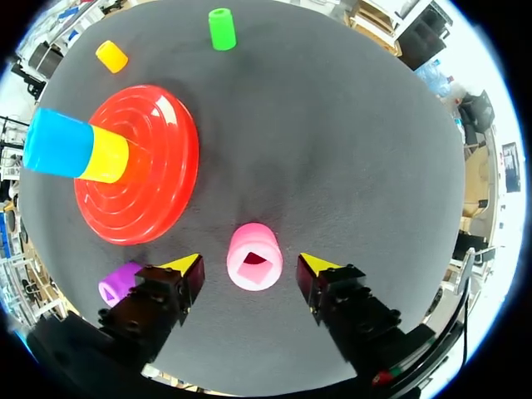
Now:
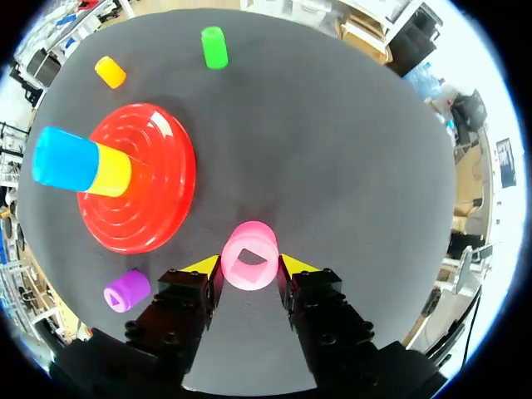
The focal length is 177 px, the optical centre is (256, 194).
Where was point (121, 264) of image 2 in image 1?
[119, 256]
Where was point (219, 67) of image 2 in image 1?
[226, 49]
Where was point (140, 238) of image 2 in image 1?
[138, 227]
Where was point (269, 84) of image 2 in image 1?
[280, 68]
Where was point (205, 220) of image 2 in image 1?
[208, 210]
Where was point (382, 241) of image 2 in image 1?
[393, 238]
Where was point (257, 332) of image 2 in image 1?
[259, 331]
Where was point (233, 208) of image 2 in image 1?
[238, 197]
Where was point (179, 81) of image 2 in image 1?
[184, 63]
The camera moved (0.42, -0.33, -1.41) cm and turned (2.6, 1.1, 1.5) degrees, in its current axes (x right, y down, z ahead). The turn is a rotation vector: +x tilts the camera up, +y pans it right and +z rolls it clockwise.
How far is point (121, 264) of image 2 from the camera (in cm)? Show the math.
Match in image 1: (119, 256)
Lens distortion: too large to triangulate
Estimated depth ≈ 15.8 cm
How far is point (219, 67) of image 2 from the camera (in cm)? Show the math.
Match in image 1: (226, 49)
Lens distortion: too large to triangulate
Estimated depth ≈ 17.6 cm
